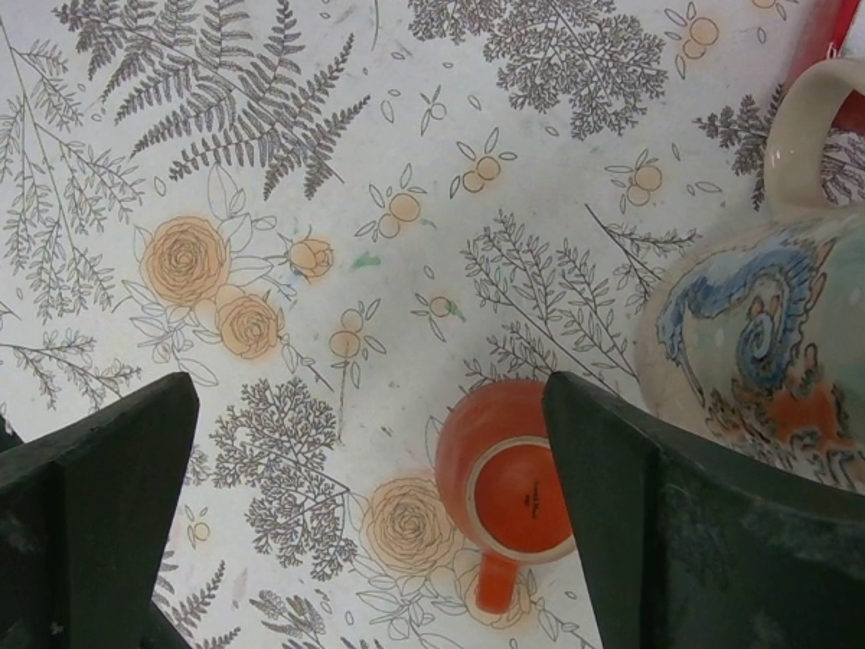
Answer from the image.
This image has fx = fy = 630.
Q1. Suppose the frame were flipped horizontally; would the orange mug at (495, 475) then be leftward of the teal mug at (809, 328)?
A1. No.

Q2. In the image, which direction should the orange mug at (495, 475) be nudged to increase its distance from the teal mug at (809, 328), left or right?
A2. Left.

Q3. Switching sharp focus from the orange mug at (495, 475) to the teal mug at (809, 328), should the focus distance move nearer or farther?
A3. Nearer.

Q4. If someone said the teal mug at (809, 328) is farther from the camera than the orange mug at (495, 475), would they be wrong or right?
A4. Wrong.

